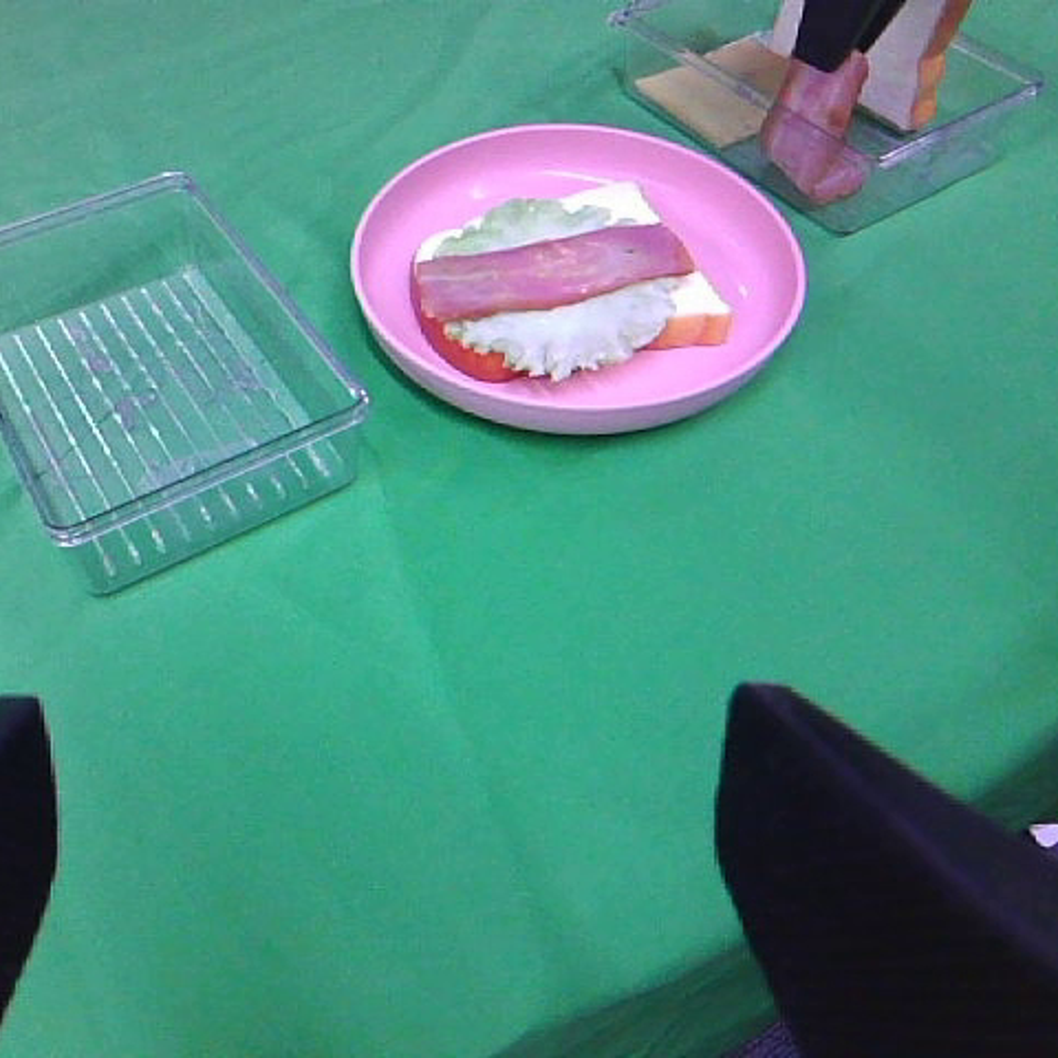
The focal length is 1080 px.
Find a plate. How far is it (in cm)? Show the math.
Location: (741, 241)
Edges: (353, 278), (805, 278)
Span in the image = 805 - 353 = 452 px
Actual span ~ 20.7 cm
Distance = focal length * actual span / span in the image = 1080 * 20.7 / 452 = 49.5 cm
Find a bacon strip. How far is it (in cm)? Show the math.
Location: (549, 274)
Edges: (419, 295), (683, 249)
Span in the image = sqrt((683 - 419)**2 + (295 - 249)**2) = 268 px
Actual span ~ 12.6 cm
Distance = focal length * actual span / span in the image = 1080 * 12.6 / 268 = 50.8 cm
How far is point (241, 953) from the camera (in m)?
0.343
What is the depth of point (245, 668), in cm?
40.8
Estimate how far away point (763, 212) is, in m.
0.532
